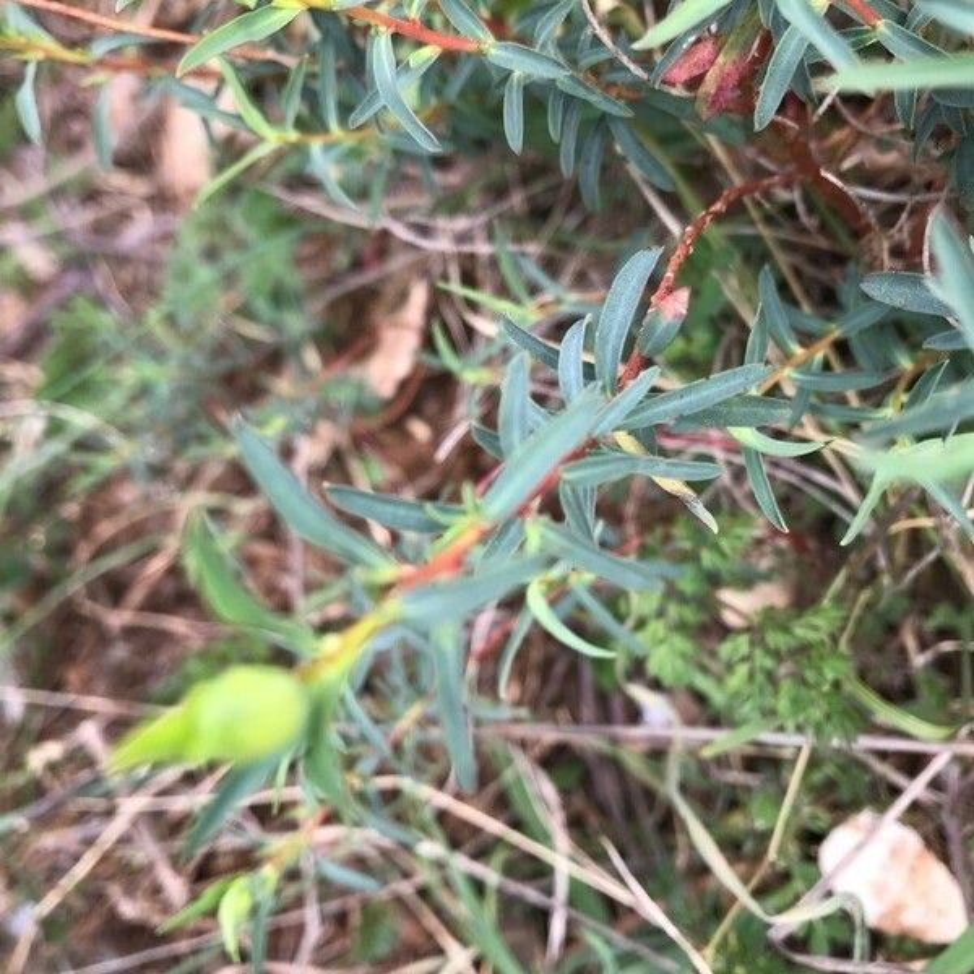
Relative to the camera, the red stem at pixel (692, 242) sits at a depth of 25.9 cm.
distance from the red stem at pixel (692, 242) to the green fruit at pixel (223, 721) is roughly 11.8 cm
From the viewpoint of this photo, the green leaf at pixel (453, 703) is 20.4 cm away.
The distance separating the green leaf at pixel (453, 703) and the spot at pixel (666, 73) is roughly 10.6 cm.
